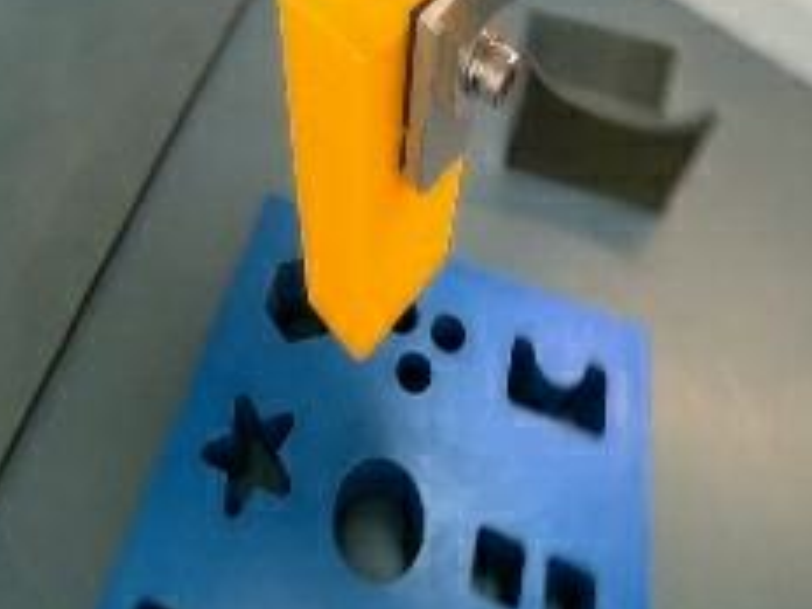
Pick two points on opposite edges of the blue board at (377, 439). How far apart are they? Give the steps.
Actual span ≈ 23.8 cm
Endpoints: (169, 439), (649, 439)
Apparent span = 649 - 169 = 480 px
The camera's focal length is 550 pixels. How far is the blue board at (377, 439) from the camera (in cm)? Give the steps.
Distance from the camera = focal length × actual span / apparent span = 550 × 23.8 / 480 = 27.3 cm
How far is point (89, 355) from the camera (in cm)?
34.0
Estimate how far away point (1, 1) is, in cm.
32.0
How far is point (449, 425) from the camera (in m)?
0.275
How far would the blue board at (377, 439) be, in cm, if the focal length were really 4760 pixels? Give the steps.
Distance from the camera = focal length × actual span / apparent span = 4760 × 23.8 / 480 = 236.0 cm
